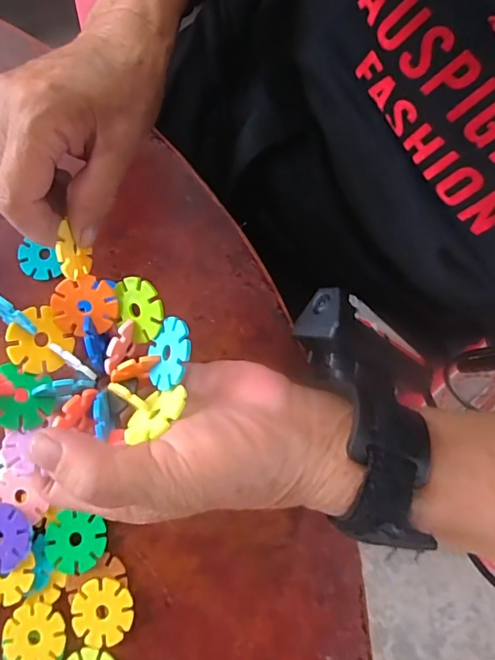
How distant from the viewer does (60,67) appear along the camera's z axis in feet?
0.575

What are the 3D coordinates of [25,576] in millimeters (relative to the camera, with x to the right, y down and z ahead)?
(-119, 127, 266)

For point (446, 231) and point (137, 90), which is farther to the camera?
point (446, 231)

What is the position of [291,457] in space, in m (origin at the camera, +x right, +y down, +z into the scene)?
(0.016, 0.048, 0.200)

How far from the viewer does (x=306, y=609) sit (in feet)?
0.949

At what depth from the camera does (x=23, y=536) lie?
0.263 m

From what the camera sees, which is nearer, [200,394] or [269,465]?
[269,465]

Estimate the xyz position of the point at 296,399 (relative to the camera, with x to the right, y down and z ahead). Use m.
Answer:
(0.020, 0.028, 0.218)

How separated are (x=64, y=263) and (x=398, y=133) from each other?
0.164 meters

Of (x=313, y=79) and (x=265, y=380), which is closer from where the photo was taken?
(x=265, y=380)

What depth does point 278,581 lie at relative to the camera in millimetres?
288

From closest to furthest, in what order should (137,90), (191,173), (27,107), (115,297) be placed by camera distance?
(27,107)
(137,90)
(115,297)
(191,173)

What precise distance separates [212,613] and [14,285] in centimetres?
21.2

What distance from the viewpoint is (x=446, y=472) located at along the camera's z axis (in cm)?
21.6

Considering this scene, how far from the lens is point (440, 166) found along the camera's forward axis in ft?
0.663

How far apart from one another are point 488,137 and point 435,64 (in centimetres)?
3.6

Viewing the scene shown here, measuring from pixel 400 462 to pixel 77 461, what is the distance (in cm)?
12.6

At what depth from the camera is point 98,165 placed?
19.9 centimetres

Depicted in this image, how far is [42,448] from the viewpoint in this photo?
175 millimetres

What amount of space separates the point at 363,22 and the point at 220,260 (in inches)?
5.87

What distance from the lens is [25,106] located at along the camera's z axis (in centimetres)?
16.7

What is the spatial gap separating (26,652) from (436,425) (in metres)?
0.238

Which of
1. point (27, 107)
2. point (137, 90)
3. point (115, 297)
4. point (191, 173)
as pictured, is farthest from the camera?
point (191, 173)
